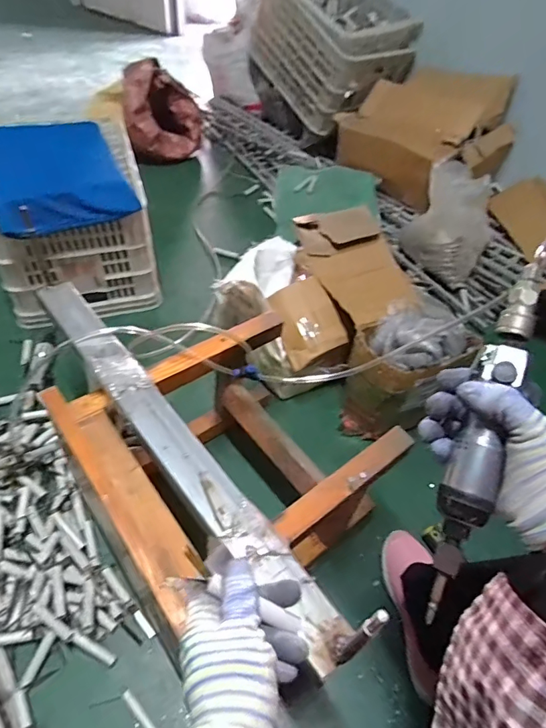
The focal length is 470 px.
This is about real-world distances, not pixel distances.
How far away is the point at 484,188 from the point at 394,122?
445mm

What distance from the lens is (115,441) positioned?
0.643 m

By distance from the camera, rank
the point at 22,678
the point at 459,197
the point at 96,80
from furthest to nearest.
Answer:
the point at 96,80, the point at 459,197, the point at 22,678

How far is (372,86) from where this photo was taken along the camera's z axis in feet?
5.112

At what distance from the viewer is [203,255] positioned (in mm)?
1404

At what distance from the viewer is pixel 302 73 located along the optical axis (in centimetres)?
163.5

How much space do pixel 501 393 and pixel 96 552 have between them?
69.9 cm

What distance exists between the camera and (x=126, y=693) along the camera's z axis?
663mm

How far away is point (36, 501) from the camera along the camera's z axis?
32.58 inches

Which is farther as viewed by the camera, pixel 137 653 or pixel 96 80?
pixel 96 80

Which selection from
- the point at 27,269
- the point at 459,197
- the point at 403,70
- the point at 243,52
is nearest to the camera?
the point at 27,269

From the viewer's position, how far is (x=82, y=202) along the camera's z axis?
3.214 feet

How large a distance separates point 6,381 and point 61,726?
0.772m

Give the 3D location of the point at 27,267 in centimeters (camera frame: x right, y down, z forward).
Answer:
(-55.1, -21.6, 104.8)

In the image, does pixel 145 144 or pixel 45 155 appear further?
pixel 145 144

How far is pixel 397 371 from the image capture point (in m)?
0.849

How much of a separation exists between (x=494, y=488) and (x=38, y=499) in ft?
2.524

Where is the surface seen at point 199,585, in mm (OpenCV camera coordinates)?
(-57, 172, 362)

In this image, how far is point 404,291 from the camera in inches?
38.53

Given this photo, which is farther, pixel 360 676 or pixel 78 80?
pixel 78 80

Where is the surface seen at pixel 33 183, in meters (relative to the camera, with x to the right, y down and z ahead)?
(-0.524, -0.395, 1.020)

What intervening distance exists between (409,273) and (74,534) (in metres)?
1.085

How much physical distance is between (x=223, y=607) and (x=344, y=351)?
726mm
